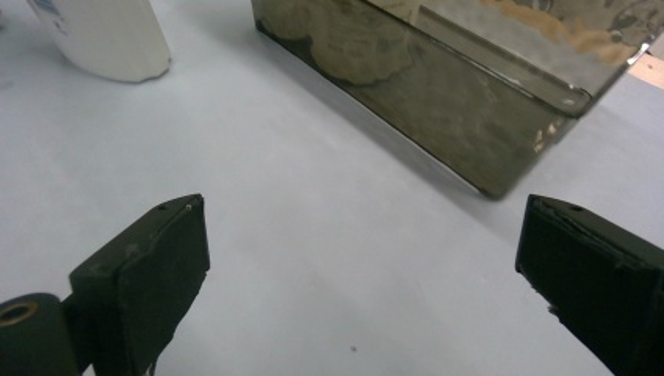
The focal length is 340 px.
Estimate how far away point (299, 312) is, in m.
0.174
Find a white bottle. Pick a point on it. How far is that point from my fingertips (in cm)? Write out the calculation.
Where the fingertips would meet: at (358, 207), depth ≈ 11.2 cm
White bottle: at (101, 36), depth ≈ 23.2 cm
Ahead = object depth − fingertip depth = 23.2 − 11.2 = 12.0 cm
Right of the fingertips ≈ -16.7 cm
Down from the fingertips ≈ -11.0 cm
Straight-line distance = √(ahead² + right² + down²) = √(12.0² + (-16.7)² + (-11.0)²) = 23.3 cm
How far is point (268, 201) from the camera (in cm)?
21.0
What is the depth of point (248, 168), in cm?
22.3
